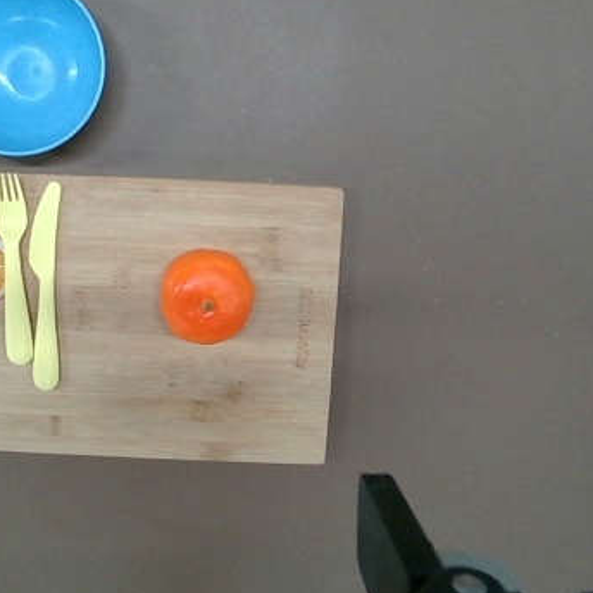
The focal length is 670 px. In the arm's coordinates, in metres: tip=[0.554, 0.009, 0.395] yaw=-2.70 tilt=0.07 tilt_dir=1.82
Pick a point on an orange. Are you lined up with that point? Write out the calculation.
Orange: at (205, 281)
Where the gripper would land: (199, 239)
Offset right in the image ≈ 0.006 m
Offset up in the image ≈ -0.023 m
Image right, in the arm's axes = (cos(yaw), sin(yaw)) = (cos(-2.70), sin(-2.70)) = (-0.904, -0.427)
Image up, in the arm's axes = (-sin(yaw), cos(yaw)) = (0.427, -0.904)
Move = offset right × image right + offset up × image up = 0.006 × (-0.904, -0.427) + (-0.023) × (0.427, -0.904) = (-0.015, 0.018) m
Target = tip + move = (0.554, 0.009) + (-0.015, 0.018) = (0.539, 0.027) m
Distance to move = √((-0.015)² + 0.018²) = 0.023 m
Lined up (within 0.02 m)? 0.023 ≥ 0.02, so no
